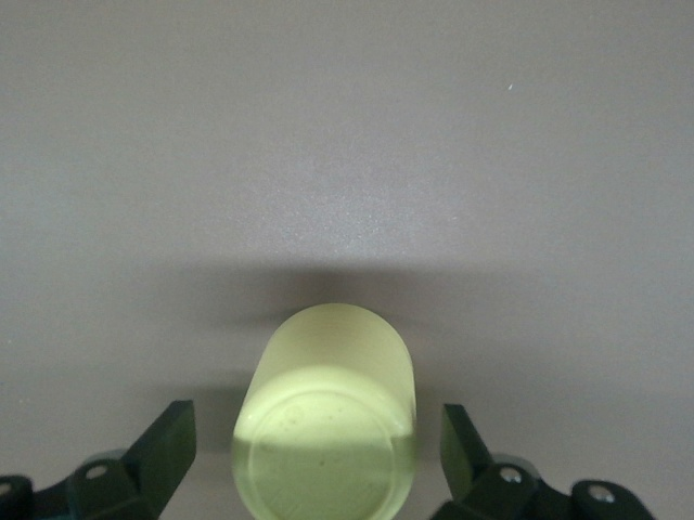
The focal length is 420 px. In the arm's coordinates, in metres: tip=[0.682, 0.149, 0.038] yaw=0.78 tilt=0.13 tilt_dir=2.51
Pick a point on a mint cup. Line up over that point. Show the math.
Mint cup: at (323, 441)
Spot straight below the gripper: (322, 414)
Error right in the image ≈ 0.004 m
Error up in the image ≈ 0.007 m (measured in the arm's xy plane; from this camera angle, the point appears below the landing spot)
Image right, in the arm's axes = (cos(yaw), sin(yaw)) = (cos(0.78), sin(0.78)) = (0.711, 0.703)
Image up, in the arm's axes = (-sin(yaw), cos(yaw)) = (-0.703, 0.711)
Move = error right · image right + error up · image up = 0.004 · (0.711, 0.703) + 0.007 · (-0.703, 0.711) = (-0.002, 0.008) m
New position = tip + move = (0.682, 0.149) + (-0.002, 0.008) = (0.680, 0.157) m
Length of the move = √((-0.002)² + 0.008²) = 0.008 m
Already lined up (within 0.02 m)? 0.008 < 0.02, so yes
